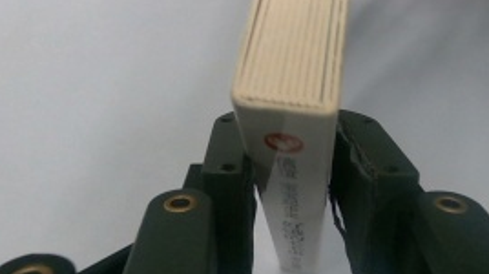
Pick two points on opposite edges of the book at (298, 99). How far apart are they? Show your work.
True span ~ 1.8 cm
Edge pixels: (231, 93), (339, 103)
Span in pixels = sqrt((339 - 231)**2 + (103 - 93)**2) = 108 px
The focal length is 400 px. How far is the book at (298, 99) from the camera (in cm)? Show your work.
Depth = focal length * true span / span in pixels = 400 * 1.8 / 108 = 6.7 cm
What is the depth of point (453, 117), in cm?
20.4
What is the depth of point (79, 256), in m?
0.179
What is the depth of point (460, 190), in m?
0.185
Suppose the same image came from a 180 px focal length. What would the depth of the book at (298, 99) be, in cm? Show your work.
Depth = focal length * true span / span in pixels = 180 * 1.8 / 108 = 3.0 cm
